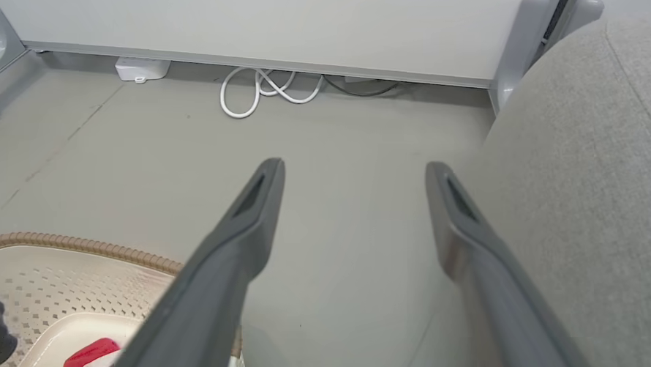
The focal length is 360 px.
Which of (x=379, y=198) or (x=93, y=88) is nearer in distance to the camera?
(x=379, y=198)

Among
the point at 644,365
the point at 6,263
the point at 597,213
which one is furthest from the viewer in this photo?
the point at 6,263

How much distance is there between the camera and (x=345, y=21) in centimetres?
57.2

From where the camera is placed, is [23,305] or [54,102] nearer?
[23,305]

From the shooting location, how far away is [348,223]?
53.9 centimetres

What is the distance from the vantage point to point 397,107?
2.268 ft

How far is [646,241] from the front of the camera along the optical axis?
0.496ft

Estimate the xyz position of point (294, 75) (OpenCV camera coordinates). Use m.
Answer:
(-0.066, -0.228, 0.744)

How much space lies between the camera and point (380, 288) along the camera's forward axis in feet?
1.567

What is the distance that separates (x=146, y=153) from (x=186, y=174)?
92 millimetres

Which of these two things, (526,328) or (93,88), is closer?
(526,328)

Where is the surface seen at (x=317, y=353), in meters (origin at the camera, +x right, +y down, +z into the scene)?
(-0.008, 0.198, 0.436)

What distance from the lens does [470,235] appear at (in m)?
0.077

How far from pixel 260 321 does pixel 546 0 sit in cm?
60.0

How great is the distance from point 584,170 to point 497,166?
130 millimetres

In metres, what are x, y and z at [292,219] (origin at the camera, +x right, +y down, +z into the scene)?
(-0.049, 0.052, 0.545)

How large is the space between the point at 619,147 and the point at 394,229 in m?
0.363

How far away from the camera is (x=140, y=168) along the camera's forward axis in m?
0.613

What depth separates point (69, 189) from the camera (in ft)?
1.941

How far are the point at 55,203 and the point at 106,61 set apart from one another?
386 millimetres

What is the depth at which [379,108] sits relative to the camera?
690mm

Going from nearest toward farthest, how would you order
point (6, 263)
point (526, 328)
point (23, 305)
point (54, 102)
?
point (526, 328)
point (6, 263)
point (23, 305)
point (54, 102)

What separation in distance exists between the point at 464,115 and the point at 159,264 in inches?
22.61
